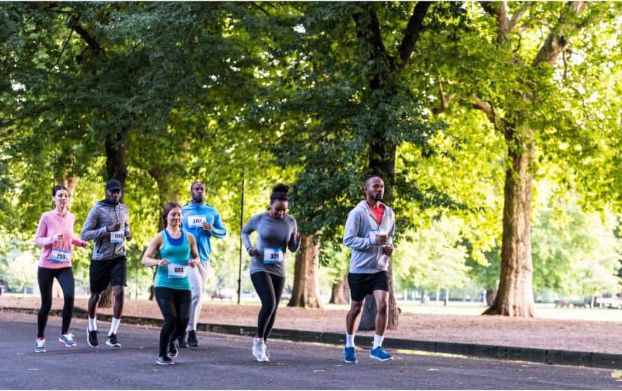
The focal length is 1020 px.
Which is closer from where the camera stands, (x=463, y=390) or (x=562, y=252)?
(x=463, y=390)

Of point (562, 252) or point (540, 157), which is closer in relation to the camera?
point (540, 157)

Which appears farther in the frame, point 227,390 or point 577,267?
point 577,267

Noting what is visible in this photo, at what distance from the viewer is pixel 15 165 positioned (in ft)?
121

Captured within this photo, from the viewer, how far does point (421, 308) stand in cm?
5606

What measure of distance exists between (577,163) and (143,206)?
74.8ft

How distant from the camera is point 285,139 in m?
20.4

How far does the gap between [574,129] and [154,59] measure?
1020 cm

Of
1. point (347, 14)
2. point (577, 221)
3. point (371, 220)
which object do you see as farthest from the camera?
point (577, 221)

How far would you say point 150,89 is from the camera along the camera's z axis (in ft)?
70.2

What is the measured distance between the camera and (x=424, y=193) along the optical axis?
18.7 m

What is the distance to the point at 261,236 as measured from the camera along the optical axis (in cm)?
1178

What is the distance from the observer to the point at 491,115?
27531 mm

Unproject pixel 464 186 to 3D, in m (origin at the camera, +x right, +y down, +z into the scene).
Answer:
(5.47, -0.30, 36.53)

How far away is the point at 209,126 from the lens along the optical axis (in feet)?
91.4

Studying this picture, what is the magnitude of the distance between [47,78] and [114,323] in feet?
38.0

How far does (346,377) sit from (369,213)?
2.12 metres

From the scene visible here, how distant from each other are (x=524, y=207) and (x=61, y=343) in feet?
57.7

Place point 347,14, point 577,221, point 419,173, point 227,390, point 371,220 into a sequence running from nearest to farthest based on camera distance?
point 227,390 < point 371,220 < point 347,14 < point 419,173 < point 577,221

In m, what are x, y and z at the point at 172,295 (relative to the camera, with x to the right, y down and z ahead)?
(-1.49, 1.07, 10.98)

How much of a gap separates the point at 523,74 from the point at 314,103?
5.74 m

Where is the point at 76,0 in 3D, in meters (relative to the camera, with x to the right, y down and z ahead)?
(-5.27, -4.38, 23.05)

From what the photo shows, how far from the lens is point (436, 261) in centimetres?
6638
